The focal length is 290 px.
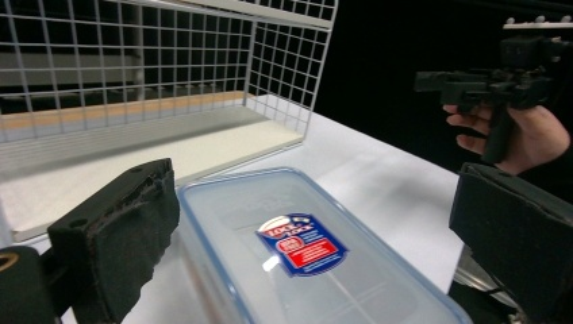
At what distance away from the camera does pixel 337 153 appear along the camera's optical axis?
0.509 meters

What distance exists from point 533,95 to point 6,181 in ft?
1.739

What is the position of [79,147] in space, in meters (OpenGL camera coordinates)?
(-0.243, 0.017, -0.340)

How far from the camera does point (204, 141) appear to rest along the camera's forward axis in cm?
42.0

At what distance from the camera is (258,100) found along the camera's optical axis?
27.42 inches

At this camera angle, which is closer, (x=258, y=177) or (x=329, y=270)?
(x=329, y=270)

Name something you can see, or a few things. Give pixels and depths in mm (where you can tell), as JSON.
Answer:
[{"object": "box", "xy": [304, 257], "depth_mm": 191}, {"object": "rack", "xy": [135, 81]}]

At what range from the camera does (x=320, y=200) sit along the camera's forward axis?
0.818 feet

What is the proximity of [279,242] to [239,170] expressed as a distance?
20.5 centimetres

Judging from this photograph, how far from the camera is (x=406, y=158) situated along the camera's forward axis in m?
0.553

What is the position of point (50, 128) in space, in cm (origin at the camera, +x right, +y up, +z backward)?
(-30.1, 4.3, -37.1)

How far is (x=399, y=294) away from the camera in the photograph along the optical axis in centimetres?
18.1

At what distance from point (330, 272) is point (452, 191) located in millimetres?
367

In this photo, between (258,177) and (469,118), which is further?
(469,118)

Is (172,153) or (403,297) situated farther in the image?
(172,153)

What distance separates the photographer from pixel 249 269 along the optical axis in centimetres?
17.9

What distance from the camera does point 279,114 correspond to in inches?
24.94

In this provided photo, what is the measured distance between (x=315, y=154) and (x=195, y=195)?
285 millimetres
